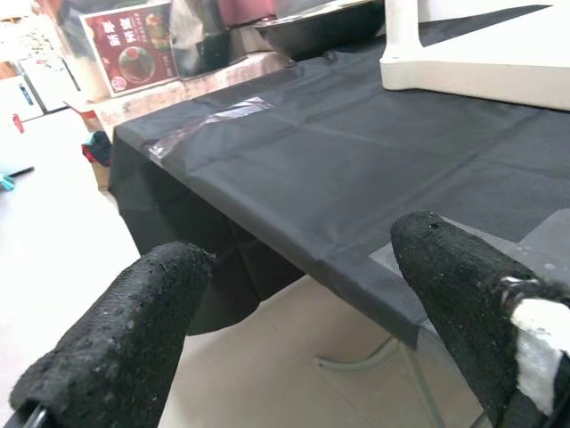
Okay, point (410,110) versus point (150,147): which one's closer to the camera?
The nearer one is point (410,110).
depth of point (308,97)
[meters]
Its depth is about 0.497 m.
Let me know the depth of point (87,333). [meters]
It's 0.060 m away.
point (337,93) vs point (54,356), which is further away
Point (337,93) is further.
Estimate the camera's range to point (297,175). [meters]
Close to 0.295 m.
